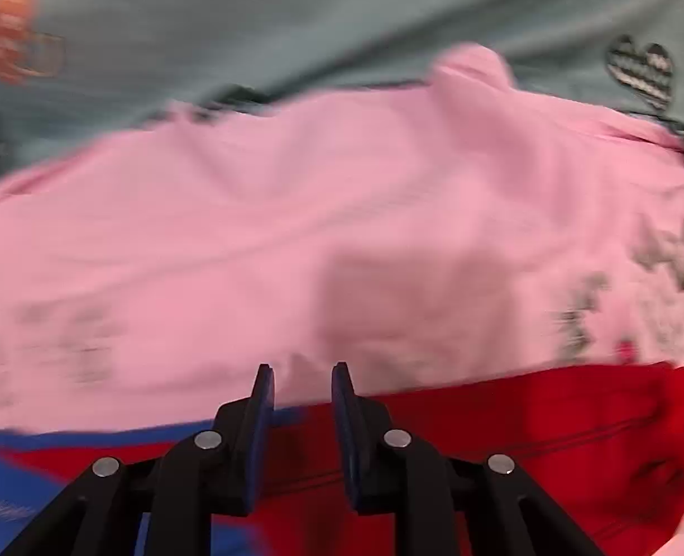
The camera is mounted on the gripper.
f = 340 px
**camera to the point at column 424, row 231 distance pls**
around 17.5 cm

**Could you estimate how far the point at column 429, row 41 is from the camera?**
around 24.0 cm

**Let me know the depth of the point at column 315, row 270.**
around 16.6 cm

